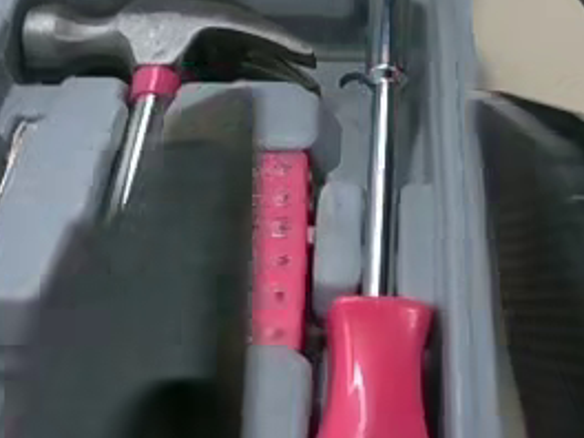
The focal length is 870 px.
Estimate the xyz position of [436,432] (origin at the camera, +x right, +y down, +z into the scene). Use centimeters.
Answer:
(2.2, 3.2, 13.0)

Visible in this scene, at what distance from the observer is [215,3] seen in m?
0.193

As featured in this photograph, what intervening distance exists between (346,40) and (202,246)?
0.469ft

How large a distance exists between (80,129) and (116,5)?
0.036 metres

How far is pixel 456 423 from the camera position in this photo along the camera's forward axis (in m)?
0.129

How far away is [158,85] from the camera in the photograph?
181 millimetres

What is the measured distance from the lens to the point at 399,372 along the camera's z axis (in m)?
0.130

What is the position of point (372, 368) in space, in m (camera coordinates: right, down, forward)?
(0.012, 0.022, 0.131)

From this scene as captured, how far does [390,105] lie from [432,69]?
0.041ft

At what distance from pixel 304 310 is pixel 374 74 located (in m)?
0.064

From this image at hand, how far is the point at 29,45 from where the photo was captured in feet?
0.634

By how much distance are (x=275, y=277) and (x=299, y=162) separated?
29mm

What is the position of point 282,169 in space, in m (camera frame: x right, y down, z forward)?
(-0.002, -0.009, 0.164)

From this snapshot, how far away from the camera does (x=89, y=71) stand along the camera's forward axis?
0.194 metres

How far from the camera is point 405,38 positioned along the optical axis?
0.194 m

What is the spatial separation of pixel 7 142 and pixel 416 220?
0.087 m

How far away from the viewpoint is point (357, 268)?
0.502 ft

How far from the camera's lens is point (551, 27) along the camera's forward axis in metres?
0.202
